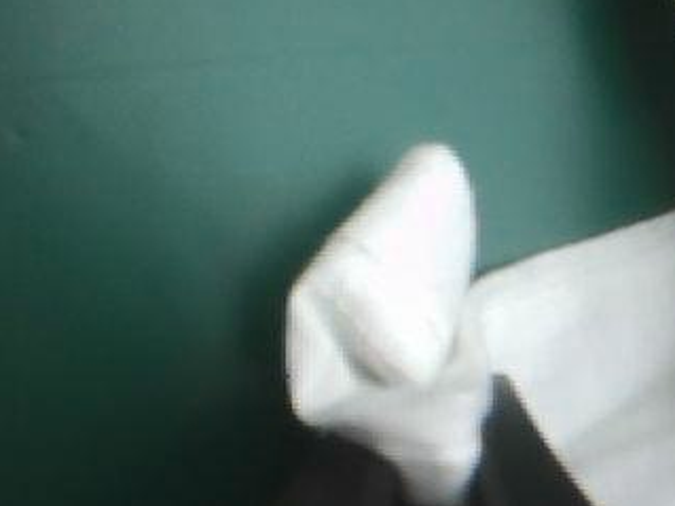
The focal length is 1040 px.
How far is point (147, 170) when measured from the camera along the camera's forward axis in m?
0.121

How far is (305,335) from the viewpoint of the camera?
10.9 centimetres

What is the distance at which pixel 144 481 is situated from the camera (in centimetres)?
12.1

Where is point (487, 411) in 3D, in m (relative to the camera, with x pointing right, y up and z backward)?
(0.015, -0.016, -0.106)

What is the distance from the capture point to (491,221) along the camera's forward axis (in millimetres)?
129

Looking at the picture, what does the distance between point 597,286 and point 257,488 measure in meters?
0.048

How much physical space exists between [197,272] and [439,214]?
2.8 centimetres

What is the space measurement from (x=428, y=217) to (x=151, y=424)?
0.127 ft

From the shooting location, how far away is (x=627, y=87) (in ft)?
0.434

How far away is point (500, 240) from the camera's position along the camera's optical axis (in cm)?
12.9

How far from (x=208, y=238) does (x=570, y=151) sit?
47mm

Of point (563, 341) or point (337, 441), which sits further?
point (563, 341)

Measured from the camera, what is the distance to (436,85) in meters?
0.128

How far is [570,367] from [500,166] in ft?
0.086

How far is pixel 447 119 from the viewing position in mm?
128

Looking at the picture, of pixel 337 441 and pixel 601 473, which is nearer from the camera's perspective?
pixel 337 441

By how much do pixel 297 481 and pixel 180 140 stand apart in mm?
45

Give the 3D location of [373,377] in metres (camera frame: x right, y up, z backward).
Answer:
(0.004, -0.013, -0.109)

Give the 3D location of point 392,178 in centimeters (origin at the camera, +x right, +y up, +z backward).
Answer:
(0.6, 0.9, -12.0)

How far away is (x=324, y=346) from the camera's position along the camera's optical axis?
10.9 centimetres
